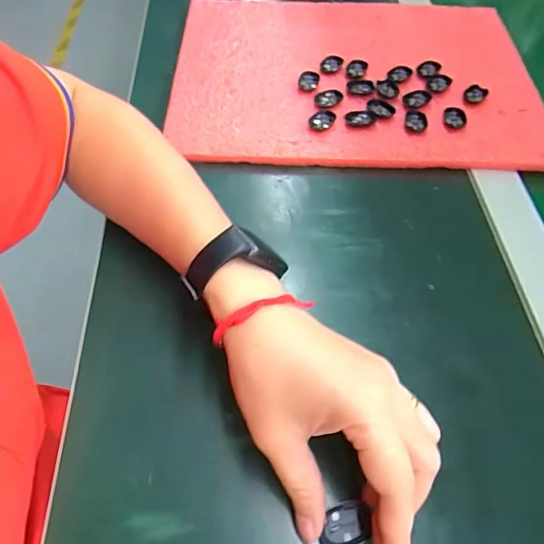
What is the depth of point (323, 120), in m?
0.39
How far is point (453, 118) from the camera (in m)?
0.40
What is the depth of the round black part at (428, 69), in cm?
43.9
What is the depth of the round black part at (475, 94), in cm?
42.1
